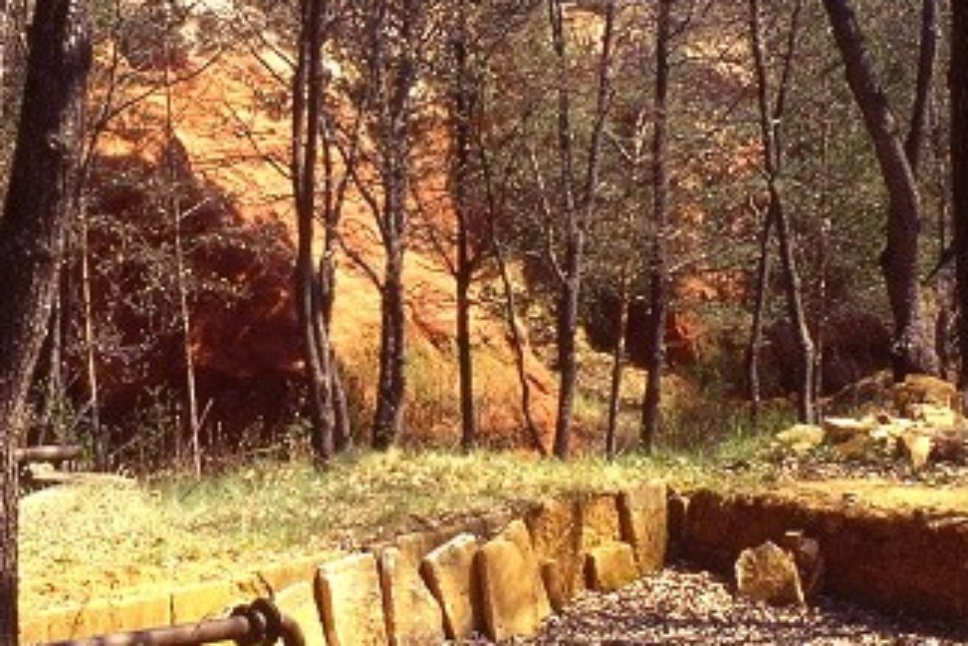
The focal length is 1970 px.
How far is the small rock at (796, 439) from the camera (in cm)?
1460.9
